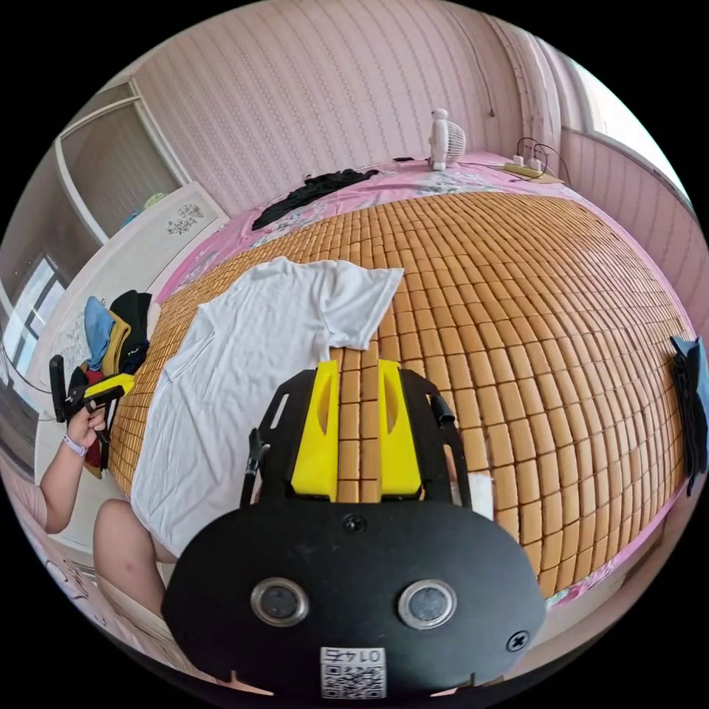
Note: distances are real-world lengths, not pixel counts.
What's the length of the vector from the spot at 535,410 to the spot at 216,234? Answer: Measured in 3D, the distance from the spot at 535,410 to the spot at 216,234 is 80.4 inches.
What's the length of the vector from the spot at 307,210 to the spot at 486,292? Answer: Measured in 3D, the distance from the spot at 307,210 to the spot at 486,292 is 33.8 inches.
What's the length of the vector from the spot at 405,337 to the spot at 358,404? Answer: Measured in 3D, the distance from the spot at 405,337 to the spot at 358,404 is 4.2 inches.
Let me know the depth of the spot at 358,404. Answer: The spot at 358,404 sits 9.3 inches from the camera.
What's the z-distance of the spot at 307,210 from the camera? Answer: Relative to the camera, the spot at 307,210 sits at a depth of 30.1 inches.
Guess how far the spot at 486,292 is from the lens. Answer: In this image, the depth of the spot at 486,292 is roughly 10.4 inches.
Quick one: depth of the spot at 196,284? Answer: The z-distance from the camera to the spot at 196,284 is 28.9 inches.
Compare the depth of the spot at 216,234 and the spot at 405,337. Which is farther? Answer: Comparing the spot at 216,234 with the spot at 405,337, the object at greater depth is the spot at 216,234.
